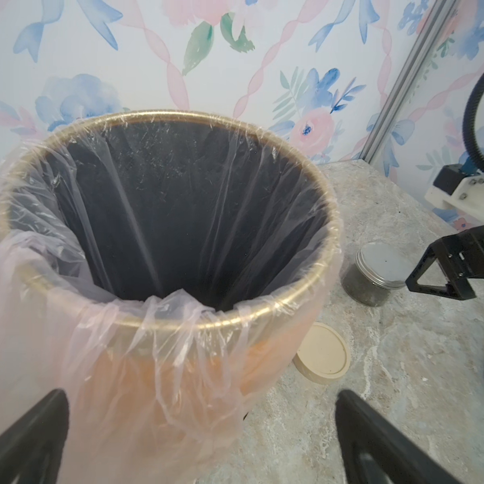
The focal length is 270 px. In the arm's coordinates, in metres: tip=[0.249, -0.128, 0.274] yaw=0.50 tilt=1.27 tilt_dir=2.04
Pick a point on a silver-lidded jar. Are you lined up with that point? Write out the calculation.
Silver-lidded jar: at (378, 273)
Spot straight below the gripper: (200, 427)
Gap right in the picture: about 0.285 m
Gap up in the picture: about 0.241 m
Picture right, in the arm's axes = (cos(yaw), sin(yaw)) = (cos(0.50), sin(0.50)) = (0.878, 0.479)
Picture up, in the arm's axes = (-sin(yaw), cos(yaw)) = (-0.479, 0.878)
Move = gap right * picture right + gap up * picture up = 0.285 * (0.878, 0.479) + 0.241 * (-0.479, 0.878) = (0.135, 0.348) m
Goal = tip + move = (0.249, -0.128) + (0.135, 0.348) = (0.384, 0.220) m
Length of the move = sqrt(0.135^2 + 0.348^2) = 0.373 m
Lined up (within 0.02 m)? 0.373 >= 0.02, so no
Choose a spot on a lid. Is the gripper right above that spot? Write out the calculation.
Lid: at (322, 360)
Spot straight below the gripper: (200, 427)
Gap right in the picture: about 0.183 m
Gap up in the picture: about 0.133 m
Picture right, in the arm's axes = (cos(yaw), sin(yaw)) = (cos(0.50), sin(0.50)) = (0.878, 0.479)
Picture up, in the arm's axes = (-sin(yaw), cos(yaw)) = (-0.479, 0.878)
Move = gap right * picture right + gap up * picture up = 0.183 * (0.878, 0.479) + 0.133 * (-0.479, 0.878) = (0.097, 0.204) m
Goal = tip + move = (0.249, -0.128) + (0.097, 0.204) = (0.346, 0.076) m
Length of the move = sqrt(0.097^2 + 0.204^2) = 0.226 m
Lined up (within 0.02 m)? 0.226 >= 0.02, so no
